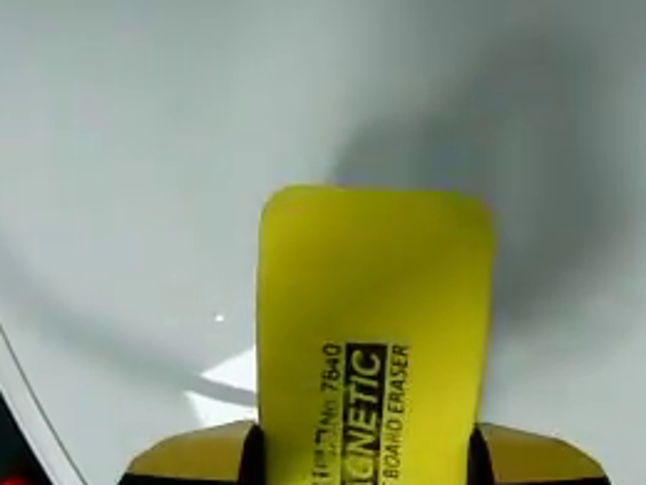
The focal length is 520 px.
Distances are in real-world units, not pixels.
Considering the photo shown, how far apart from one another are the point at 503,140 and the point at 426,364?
9.1 centimetres

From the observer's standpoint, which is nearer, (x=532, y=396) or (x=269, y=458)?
(x=269, y=458)

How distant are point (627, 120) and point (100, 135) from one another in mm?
184

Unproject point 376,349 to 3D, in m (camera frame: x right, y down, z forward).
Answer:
(0.010, 0.020, 0.098)

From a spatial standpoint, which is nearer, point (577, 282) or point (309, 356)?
point (309, 356)

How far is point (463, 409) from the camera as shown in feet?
0.313

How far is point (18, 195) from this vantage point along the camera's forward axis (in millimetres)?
178

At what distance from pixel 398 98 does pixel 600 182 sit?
0.073m

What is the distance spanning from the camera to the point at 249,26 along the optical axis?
0.539ft

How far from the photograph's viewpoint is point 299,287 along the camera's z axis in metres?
0.099

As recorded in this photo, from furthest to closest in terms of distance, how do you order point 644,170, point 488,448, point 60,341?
point 60,341 > point 644,170 > point 488,448

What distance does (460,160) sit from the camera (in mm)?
160

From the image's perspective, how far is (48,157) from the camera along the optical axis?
0.175 metres

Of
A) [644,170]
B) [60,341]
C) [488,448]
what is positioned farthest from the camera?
[60,341]

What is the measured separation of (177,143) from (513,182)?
11.1cm

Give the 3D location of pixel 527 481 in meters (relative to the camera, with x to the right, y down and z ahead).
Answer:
(0.033, 0.040, 0.076)

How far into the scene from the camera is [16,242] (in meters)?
0.179

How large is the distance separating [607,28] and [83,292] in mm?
209

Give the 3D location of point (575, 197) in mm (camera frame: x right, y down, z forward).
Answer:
(82, -14, 157)

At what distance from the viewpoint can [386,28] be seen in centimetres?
16.0

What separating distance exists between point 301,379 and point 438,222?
40 mm

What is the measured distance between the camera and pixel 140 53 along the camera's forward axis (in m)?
0.169
